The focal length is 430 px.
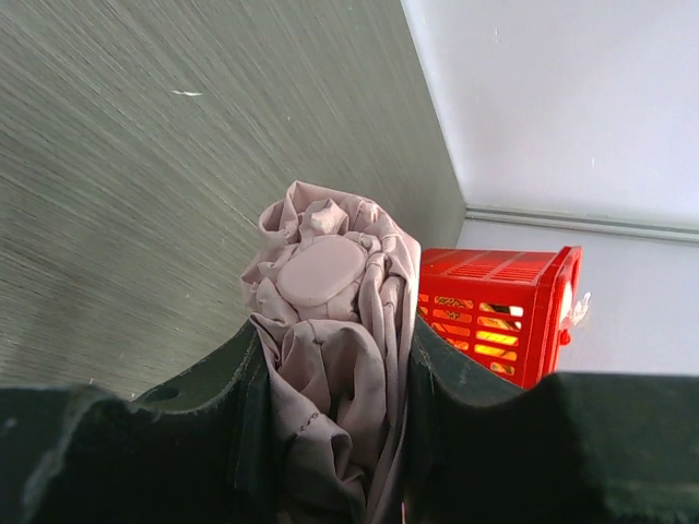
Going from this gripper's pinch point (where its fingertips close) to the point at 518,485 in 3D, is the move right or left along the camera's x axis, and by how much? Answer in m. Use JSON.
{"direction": "right", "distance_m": 0.022}

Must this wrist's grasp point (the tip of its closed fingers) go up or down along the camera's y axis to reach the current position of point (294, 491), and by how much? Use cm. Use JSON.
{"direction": "down", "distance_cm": 3.3}

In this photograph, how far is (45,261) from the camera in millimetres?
235

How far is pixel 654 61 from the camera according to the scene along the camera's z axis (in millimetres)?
543

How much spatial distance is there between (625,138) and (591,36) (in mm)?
199

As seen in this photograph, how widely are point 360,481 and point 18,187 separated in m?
0.23

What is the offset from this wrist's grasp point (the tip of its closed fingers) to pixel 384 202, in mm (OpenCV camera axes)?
(50, -103, 439)

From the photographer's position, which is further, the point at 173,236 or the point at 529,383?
the point at 529,383

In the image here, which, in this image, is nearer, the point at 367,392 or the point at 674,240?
the point at 367,392

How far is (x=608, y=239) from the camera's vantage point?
853 mm

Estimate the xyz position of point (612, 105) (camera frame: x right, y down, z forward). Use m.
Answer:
(0.382, -0.233, 0.620)

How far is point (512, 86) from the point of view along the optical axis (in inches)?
25.56

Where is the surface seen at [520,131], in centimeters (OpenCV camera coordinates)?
(29.0, -22.7, 72.8)

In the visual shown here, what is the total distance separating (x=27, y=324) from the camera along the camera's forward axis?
0.761ft

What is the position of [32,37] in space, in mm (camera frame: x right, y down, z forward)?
(-161, -115, 215)

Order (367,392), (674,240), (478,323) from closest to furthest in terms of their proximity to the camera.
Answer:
(367,392) < (478,323) < (674,240)

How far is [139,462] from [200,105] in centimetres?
30.8

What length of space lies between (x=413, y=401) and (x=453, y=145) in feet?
2.50

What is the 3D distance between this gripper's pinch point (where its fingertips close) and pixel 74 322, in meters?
0.19

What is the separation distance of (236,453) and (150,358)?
267 mm

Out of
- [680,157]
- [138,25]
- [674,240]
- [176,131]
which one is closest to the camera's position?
[138,25]

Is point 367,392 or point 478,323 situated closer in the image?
point 367,392

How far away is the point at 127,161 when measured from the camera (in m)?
0.27

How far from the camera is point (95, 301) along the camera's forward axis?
26.3 cm

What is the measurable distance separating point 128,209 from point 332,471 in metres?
0.24

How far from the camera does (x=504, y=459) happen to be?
0.161ft

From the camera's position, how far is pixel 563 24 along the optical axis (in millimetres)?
539
